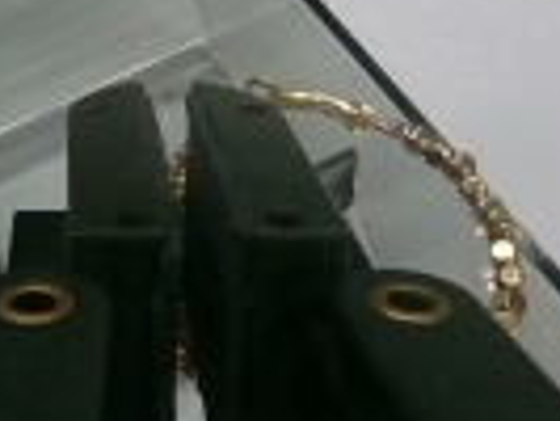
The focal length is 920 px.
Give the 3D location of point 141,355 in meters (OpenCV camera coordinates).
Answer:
(-0.013, 0.013, 0.083)

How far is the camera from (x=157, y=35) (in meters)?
0.194

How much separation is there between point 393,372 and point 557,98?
0.455 feet

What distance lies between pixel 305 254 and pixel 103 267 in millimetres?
18

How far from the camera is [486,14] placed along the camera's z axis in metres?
0.209

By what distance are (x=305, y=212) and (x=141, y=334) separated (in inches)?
0.73

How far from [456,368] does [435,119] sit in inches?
5.04

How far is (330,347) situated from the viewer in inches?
3.07

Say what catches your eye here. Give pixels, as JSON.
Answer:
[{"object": "bracelet", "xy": [440, 191]}]

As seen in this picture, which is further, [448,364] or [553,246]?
[553,246]

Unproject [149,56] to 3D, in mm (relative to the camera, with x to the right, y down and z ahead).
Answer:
(-28, -33, 194)

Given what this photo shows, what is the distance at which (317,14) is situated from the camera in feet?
0.469

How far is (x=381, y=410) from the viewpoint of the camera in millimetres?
68

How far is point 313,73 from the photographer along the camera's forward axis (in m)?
0.152

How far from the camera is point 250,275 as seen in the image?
0.082 m

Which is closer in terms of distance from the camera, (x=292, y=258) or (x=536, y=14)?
(x=292, y=258)

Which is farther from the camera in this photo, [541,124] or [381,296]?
[541,124]

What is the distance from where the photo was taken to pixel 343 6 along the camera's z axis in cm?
21.0
